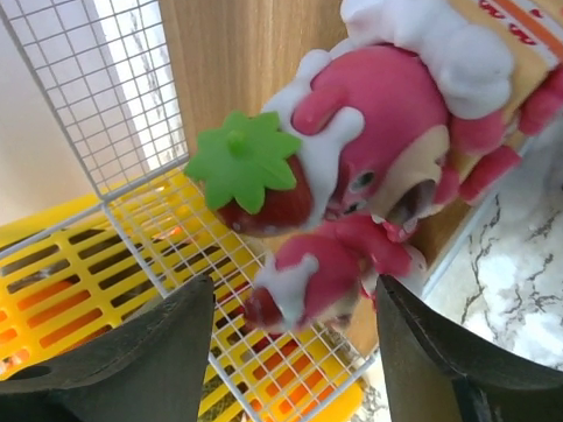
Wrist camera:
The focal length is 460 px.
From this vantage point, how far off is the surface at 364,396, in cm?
35.3 centimetres

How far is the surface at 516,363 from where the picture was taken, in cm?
7.5 centimetres

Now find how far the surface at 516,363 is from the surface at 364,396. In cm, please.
30.4 centimetres

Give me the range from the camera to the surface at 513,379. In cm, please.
6.4 centimetres

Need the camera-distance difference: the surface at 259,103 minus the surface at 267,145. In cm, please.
13.6 centimetres

